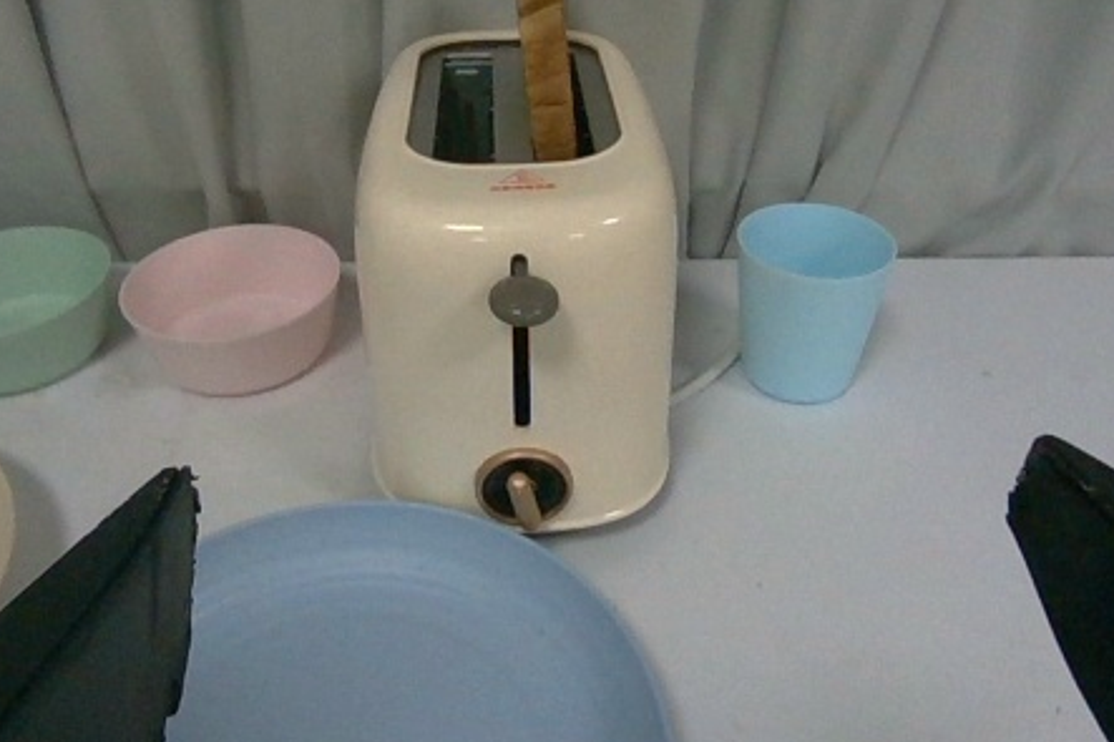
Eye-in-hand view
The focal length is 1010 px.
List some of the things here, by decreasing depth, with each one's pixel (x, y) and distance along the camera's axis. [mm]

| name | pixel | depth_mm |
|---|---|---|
| pink bowl | [227, 310] | 579 |
| light blue cup | [813, 280] | 458 |
| cream toaster | [516, 308] | 341 |

